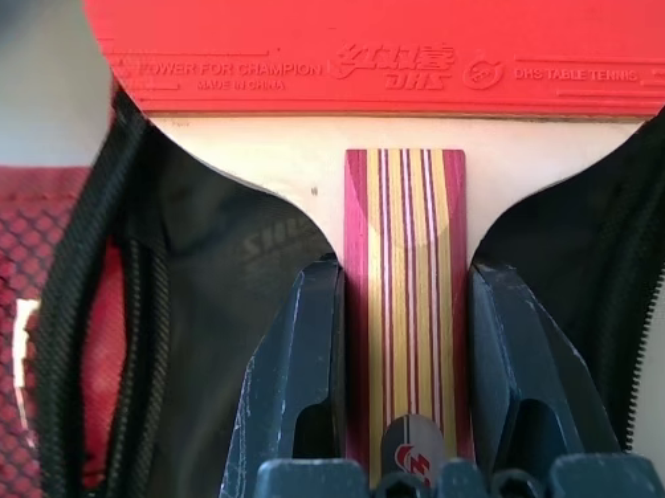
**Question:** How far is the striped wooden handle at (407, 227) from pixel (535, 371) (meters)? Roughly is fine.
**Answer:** 0.04 metres

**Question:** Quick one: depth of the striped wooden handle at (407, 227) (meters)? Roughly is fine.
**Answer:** 0.10 metres

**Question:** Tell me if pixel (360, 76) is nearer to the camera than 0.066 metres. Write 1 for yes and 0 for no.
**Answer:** 0

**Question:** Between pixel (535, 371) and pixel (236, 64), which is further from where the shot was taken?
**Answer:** pixel (236, 64)

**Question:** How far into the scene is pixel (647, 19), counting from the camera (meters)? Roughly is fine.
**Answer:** 0.09 metres

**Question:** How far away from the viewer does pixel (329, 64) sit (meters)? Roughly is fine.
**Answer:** 0.10 metres

